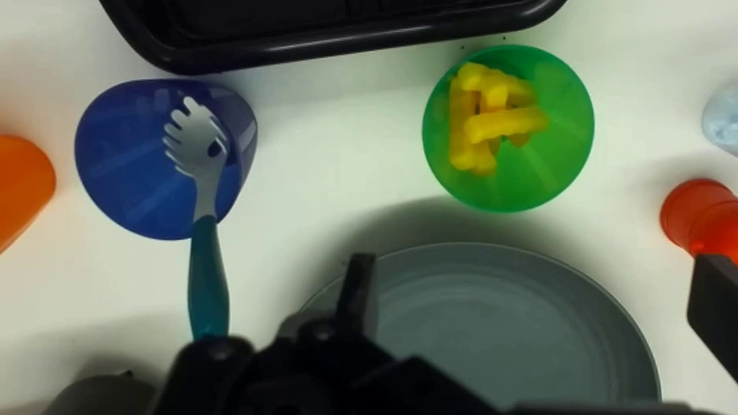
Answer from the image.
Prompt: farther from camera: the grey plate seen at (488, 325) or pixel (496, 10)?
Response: The grey plate seen at (488, 325).

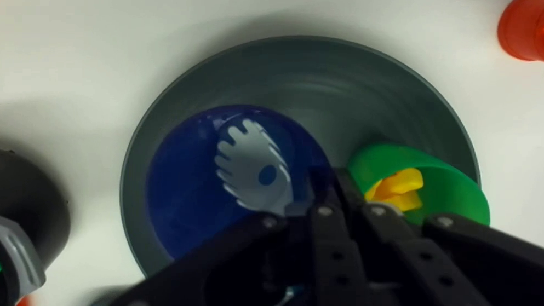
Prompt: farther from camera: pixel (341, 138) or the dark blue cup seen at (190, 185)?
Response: Pixel (341, 138).

